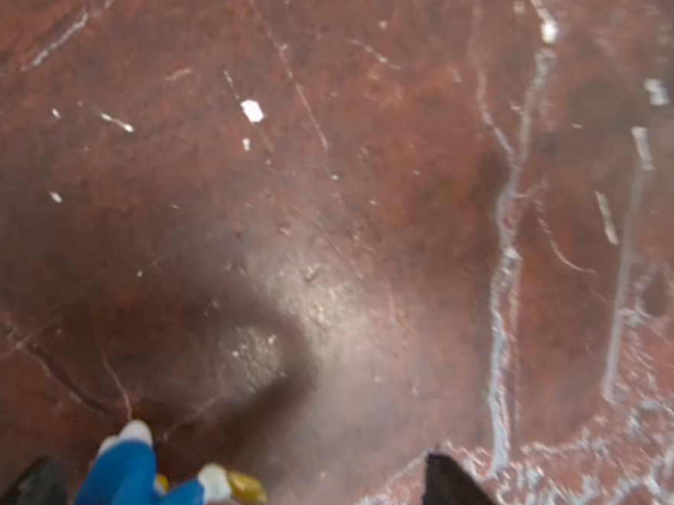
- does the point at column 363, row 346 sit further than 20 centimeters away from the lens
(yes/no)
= no
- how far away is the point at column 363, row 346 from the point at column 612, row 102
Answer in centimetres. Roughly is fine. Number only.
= 9
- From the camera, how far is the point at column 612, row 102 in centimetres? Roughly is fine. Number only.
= 15
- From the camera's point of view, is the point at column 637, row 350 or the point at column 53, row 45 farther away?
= point at column 637, row 350
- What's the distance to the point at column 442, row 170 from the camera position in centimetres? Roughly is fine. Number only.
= 13
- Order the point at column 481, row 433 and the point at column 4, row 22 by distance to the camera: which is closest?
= point at column 4, row 22
